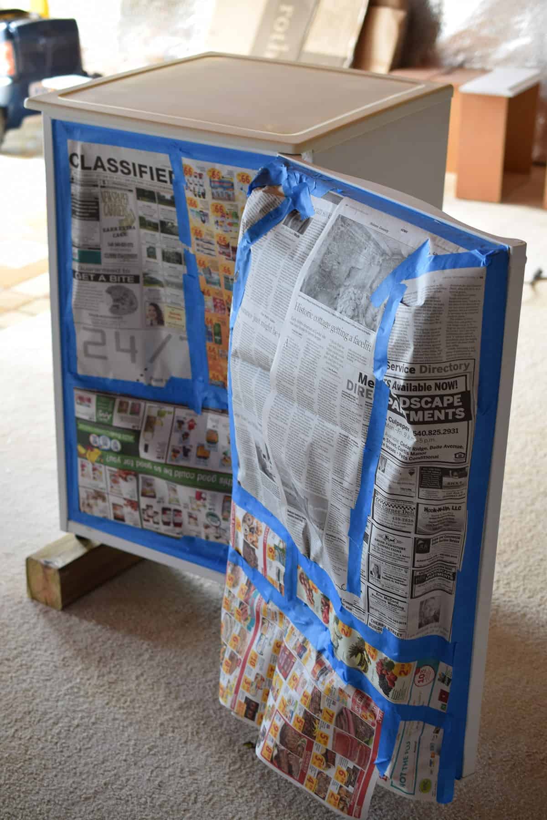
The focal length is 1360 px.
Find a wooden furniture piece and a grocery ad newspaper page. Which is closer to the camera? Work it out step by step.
Wooden furniture piece: at (495, 132), depth: about 453.4 cm
Grocery ad newspaper page: at (154, 465), depth: about 232.0 cm
Compare the depths: 232.0 < 453.4
Answer: grocery ad newspaper page
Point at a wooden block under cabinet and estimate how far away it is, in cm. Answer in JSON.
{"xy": [72, 569], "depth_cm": 243.9}
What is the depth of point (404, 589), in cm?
172.1
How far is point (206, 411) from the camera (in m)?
2.244
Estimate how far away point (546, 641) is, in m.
2.374
